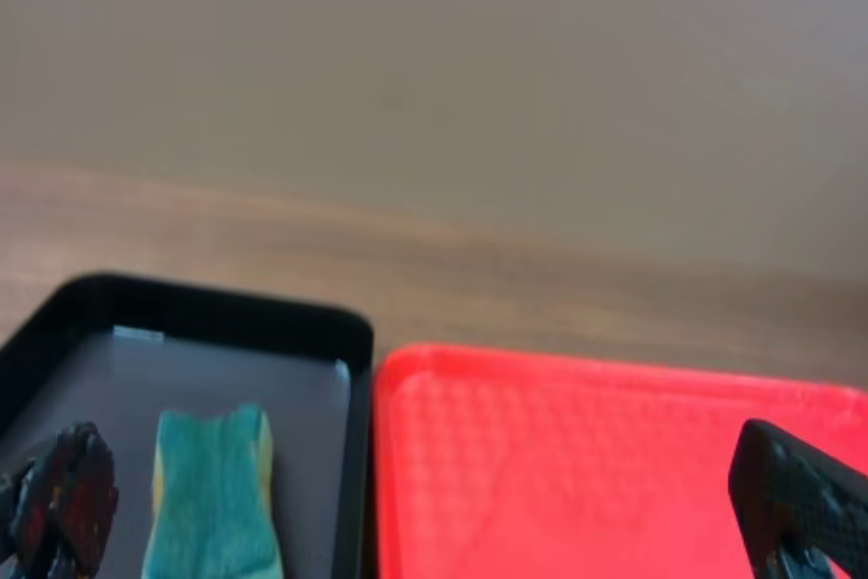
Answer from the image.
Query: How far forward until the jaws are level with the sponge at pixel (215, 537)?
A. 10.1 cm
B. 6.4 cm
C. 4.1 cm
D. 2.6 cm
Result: A
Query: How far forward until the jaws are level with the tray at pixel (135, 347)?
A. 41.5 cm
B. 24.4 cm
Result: B
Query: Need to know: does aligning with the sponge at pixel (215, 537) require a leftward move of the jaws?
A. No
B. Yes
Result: B
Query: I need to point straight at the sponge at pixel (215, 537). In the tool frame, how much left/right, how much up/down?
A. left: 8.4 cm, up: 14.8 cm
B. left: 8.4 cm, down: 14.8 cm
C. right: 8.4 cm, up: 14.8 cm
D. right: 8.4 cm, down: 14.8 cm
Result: B
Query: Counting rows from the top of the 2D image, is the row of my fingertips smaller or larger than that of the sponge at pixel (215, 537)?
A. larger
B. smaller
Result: B
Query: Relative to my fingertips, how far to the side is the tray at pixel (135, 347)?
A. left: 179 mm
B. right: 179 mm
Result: A
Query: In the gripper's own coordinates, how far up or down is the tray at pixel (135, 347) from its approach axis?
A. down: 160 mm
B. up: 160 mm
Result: A
